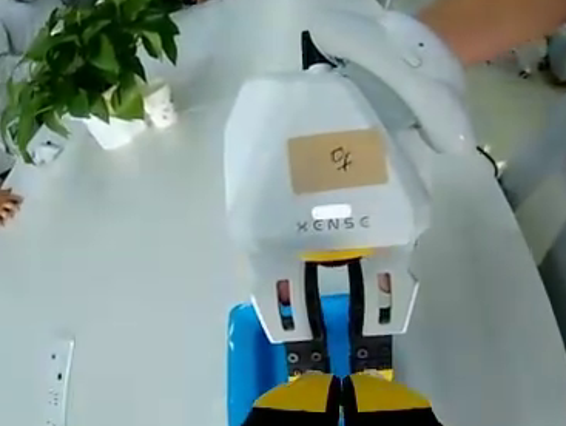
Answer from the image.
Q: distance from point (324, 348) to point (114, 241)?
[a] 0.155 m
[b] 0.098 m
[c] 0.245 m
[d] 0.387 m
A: [d] 0.387 m
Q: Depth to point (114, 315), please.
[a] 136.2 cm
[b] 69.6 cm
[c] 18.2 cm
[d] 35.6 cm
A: [d] 35.6 cm
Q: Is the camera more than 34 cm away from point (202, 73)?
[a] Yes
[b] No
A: [a] Yes
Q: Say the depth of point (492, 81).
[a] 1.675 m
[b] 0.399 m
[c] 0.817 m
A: [a] 1.675 m
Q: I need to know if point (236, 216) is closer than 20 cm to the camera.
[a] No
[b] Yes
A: [b] Yes
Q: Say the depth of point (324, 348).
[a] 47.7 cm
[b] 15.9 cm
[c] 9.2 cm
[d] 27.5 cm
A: [b] 15.9 cm
